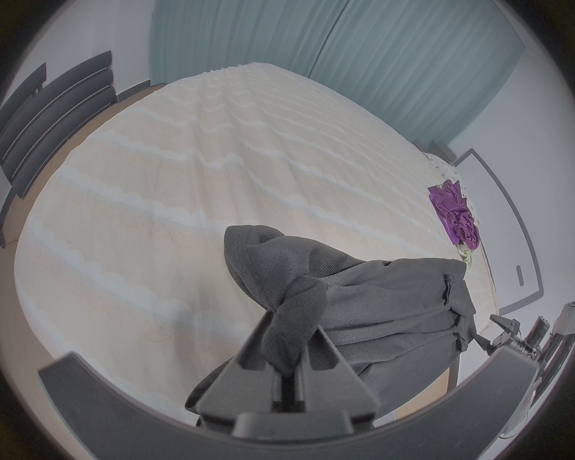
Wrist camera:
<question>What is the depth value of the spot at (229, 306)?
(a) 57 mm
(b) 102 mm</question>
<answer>(b)</answer>
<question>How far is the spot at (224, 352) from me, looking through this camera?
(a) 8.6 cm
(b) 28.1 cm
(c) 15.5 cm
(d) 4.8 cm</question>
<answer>(a)</answer>
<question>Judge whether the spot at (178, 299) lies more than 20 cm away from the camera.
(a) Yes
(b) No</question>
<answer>(b)</answer>
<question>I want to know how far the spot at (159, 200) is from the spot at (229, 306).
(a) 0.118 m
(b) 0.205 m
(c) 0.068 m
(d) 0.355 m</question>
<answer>(a)</answer>
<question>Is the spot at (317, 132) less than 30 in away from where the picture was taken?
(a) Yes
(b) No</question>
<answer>(a)</answer>
